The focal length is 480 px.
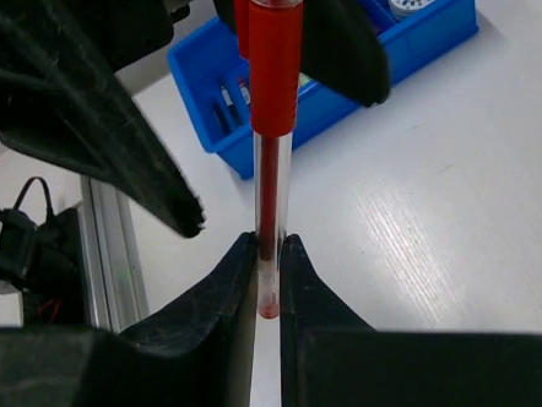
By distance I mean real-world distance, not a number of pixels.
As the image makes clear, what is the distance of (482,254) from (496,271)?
2.0 centimetres

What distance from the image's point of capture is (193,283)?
0.577m

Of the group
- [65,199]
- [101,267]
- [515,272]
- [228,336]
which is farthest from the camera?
[65,199]

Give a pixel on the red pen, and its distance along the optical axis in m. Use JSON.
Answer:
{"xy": [276, 76], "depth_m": 0.097}

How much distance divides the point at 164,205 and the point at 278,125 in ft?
0.103

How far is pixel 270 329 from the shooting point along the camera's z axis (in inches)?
3.11

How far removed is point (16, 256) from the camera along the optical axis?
1.829 ft

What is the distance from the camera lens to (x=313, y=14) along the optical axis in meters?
0.105

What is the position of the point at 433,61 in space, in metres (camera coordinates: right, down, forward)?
(0.193, -0.168, 0.557)

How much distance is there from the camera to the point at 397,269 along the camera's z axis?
480 mm

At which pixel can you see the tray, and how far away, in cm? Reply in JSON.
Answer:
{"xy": [432, 30], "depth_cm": 51.3}

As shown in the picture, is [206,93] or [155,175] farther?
[206,93]

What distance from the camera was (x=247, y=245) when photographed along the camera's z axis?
0.131 metres

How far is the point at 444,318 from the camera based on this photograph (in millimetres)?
443

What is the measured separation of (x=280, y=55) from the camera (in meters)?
0.093

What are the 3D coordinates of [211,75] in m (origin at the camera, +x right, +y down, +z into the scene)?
(-0.085, -0.185, 0.689)

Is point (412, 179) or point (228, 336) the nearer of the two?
point (228, 336)

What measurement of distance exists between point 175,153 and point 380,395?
663mm

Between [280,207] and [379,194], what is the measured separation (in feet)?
1.345
